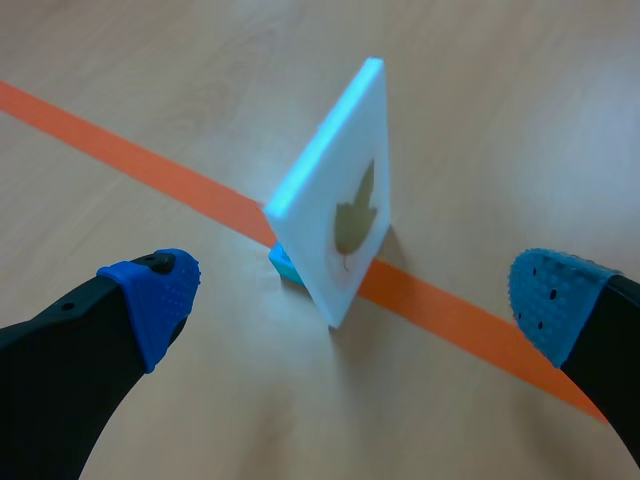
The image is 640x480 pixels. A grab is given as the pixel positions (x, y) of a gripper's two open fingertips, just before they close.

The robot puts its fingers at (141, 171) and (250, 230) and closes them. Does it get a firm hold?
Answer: No

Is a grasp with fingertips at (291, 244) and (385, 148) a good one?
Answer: No

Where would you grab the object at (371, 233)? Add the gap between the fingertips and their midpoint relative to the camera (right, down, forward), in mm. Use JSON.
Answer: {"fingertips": [[278, 174], [409, 217]], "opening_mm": 46, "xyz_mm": [6, -17, 128]}

